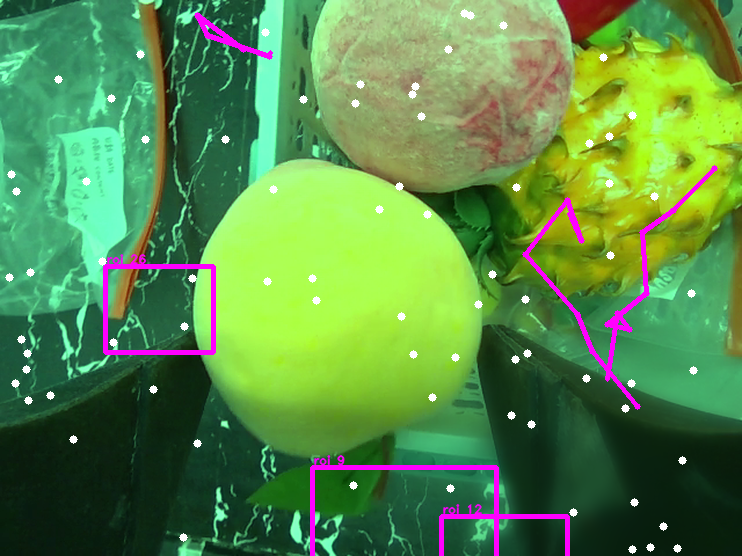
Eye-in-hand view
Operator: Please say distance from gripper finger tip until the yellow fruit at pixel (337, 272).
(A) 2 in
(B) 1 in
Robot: A
